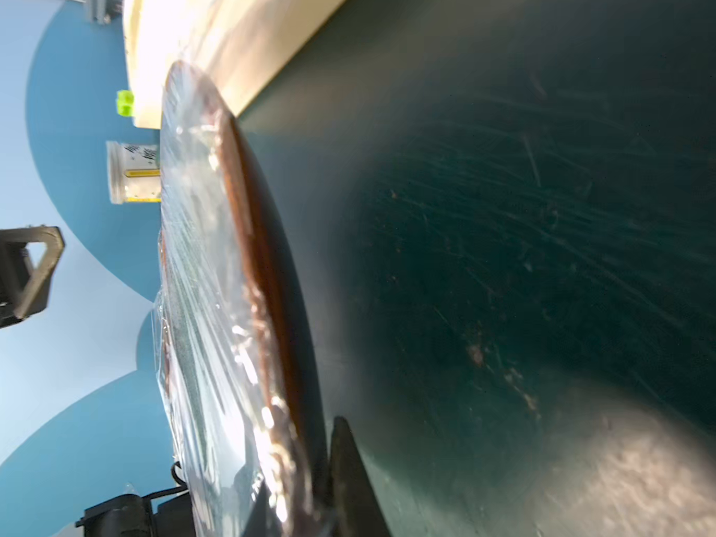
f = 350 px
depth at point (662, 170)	9.0 centimeters
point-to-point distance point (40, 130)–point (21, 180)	9.2 centimeters
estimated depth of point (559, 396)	11.3 centimeters
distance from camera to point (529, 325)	11.7 centimeters
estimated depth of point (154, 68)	20.8 centimeters
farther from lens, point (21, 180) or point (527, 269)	point (21, 180)
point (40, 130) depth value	54.9 centimeters
